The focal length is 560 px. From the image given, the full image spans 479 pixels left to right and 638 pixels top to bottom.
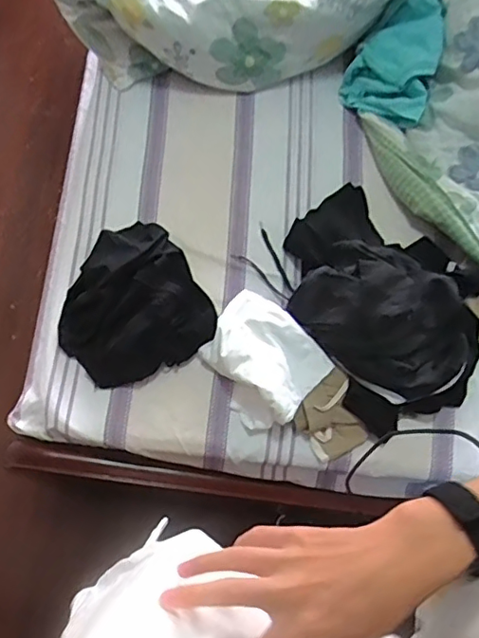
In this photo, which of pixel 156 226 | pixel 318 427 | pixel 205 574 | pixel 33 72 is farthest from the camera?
pixel 33 72

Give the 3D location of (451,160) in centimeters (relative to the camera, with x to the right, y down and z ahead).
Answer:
(45.9, -32.9, 134.9)

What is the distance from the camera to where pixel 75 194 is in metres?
1.33

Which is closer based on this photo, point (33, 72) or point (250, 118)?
point (250, 118)

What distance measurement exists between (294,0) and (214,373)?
2.583ft

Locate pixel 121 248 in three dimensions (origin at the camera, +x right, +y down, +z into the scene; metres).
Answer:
(-0.241, -0.134, 1.160)

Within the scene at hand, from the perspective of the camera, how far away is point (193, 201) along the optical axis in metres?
1.29

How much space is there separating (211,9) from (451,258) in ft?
2.40

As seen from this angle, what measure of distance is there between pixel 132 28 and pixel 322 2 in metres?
0.40

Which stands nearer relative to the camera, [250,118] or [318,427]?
[318,427]

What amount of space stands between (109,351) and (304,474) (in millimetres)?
474

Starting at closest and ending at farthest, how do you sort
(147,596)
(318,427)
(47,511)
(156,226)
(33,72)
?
(147,596) → (318,427) → (156,226) → (47,511) → (33,72)

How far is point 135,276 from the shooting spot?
1126 mm

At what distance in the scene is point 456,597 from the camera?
38.0 centimetres

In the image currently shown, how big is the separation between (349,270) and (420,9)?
0.58 meters

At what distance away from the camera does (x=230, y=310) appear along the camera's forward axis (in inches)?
45.33

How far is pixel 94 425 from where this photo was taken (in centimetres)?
108.5

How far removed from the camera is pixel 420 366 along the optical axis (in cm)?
110.4

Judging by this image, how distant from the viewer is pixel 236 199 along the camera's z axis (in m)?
1.32

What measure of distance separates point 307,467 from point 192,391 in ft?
0.92

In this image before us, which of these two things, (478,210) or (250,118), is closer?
(478,210)

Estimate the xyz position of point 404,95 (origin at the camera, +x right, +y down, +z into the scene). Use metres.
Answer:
(0.348, -0.461, 1.339)

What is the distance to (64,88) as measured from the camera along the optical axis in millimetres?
1873
